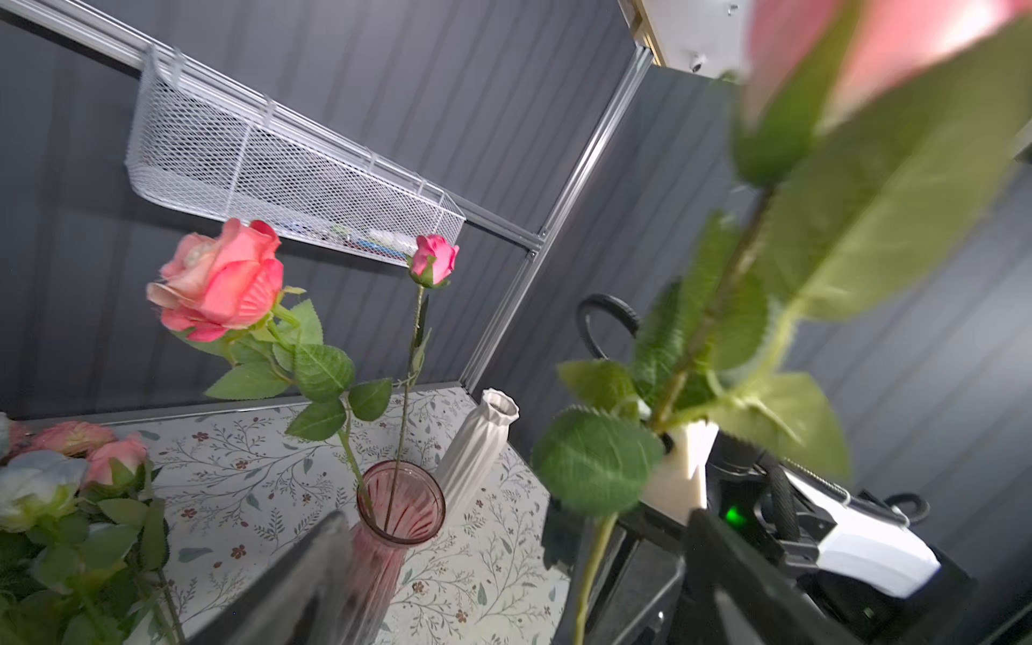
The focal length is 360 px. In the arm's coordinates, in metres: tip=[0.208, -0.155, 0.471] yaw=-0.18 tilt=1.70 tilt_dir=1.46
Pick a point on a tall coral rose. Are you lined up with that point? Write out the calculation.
Tall coral rose: pixel (220, 287)
Going straight down, the gripper lands: below the image
Gap right in the image ~ -0.160 m
Gap up in the image ~ 0.126 m
Image right, in the arm's axes = (cos(yaw), sin(yaw)) = (cos(-0.18), sin(-0.18)) = (0.984, -0.179)
Image up, in the arm's axes = (-sin(yaw), cos(yaw)) = (0.179, 0.984)
Move = gap right * image right + gap up * image up = -0.160 * (0.984, -0.179) + 0.126 * (0.179, 0.984) = (-0.135, 0.153) m
Target = tip + move = (0.208, -0.155) + (-0.135, 0.153) = (0.073, -0.002) m
Length of the move = sqrt((-0.135)**2 + 0.153**2) = 0.204 m
Lined up (within 0.02 m)? 0.204 >= 0.02, so no
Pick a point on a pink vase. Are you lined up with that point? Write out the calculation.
Pink vase: pixel (381, 547)
Going straight down, the gripper lands: below the image
Gap right in the image ~ -0.009 m
Gap up in the image ~ 0.209 m
Image right, in the arm's axes = (cos(yaw), sin(yaw)) = (cos(-0.18), sin(-0.18)) = (0.984, -0.179)
Image up, in the arm's axes = (-sin(yaw), cos(yaw)) = (0.179, 0.984)
Move = gap right * image right + gap up * image up = -0.009 * (0.984, -0.179) + 0.209 * (0.179, 0.984) = (0.029, 0.207) m
Target = tip + move = (0.208, -0.155) + (0.029, 0.207) = (0.237, 0.052) m
Length of the move = sqrt(0.029**2 + 0.207**2) = 0.209 m
Lined up (within 0.02 m)? 0.209 >= 0.02, so no
